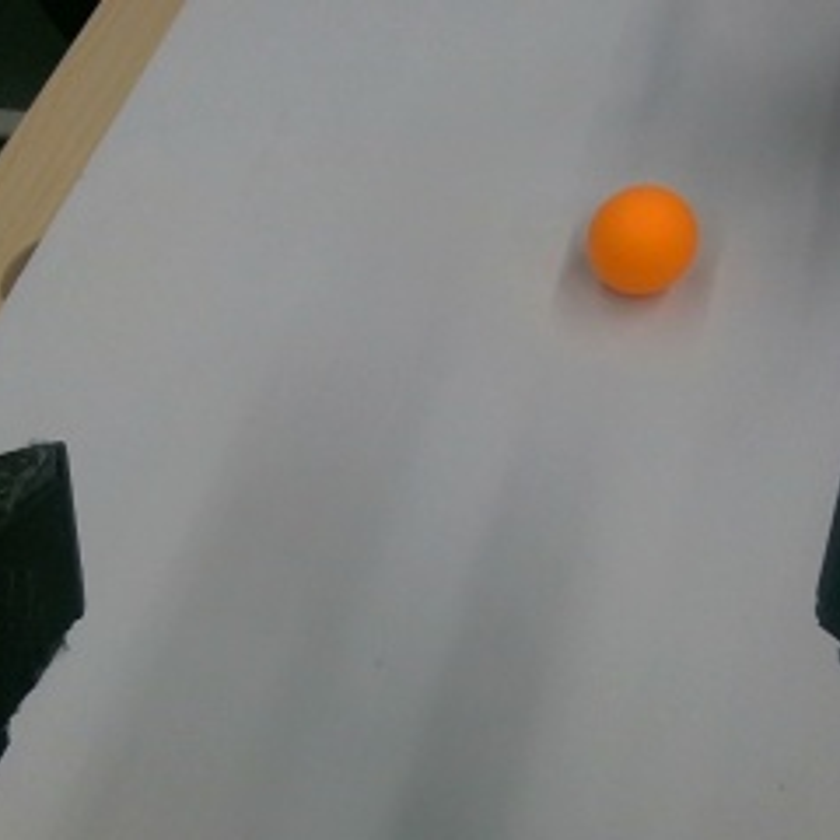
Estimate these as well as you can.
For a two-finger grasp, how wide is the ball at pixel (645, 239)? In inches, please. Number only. 1.6
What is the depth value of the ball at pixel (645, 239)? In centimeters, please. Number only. 27.3
